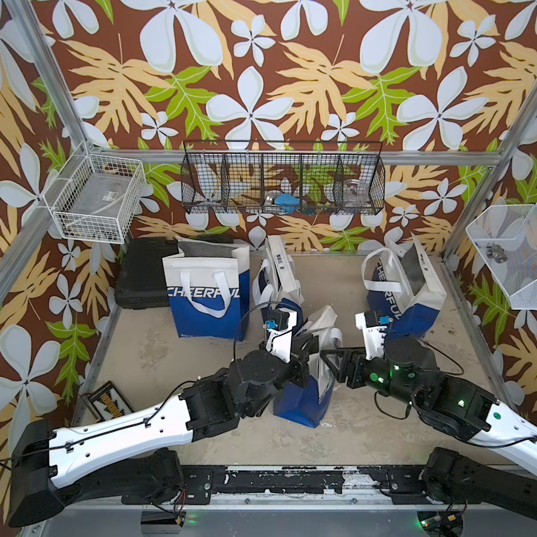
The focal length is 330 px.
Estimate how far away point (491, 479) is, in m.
0.601
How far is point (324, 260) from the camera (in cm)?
122.8
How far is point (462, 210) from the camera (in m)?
1.122
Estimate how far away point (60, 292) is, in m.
0.847
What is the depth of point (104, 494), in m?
0.553
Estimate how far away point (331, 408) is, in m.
0.871
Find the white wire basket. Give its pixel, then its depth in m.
(96, 205), 0.858 m
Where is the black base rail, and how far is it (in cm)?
(199, 484), 75.6 cm
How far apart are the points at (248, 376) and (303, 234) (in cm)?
81.2
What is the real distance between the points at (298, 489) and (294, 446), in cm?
9.3
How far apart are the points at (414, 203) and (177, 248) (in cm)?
78.6
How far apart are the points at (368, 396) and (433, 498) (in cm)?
25.8
